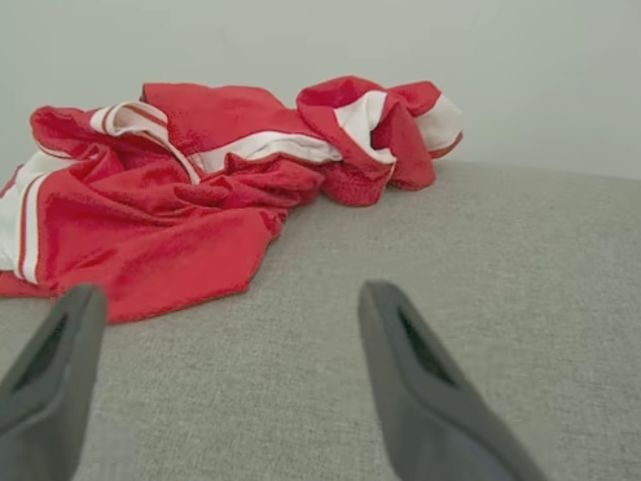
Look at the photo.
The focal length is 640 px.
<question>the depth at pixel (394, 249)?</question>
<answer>13.9 inches</answer>
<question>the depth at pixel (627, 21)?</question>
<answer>25.5 inches</answer>
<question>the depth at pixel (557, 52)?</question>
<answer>26.4 inches</answer>
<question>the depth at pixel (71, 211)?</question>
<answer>12.2 inches</answer>
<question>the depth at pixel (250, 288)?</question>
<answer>12.5 inches</answer>
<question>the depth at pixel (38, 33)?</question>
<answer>29.6 inches</answer>
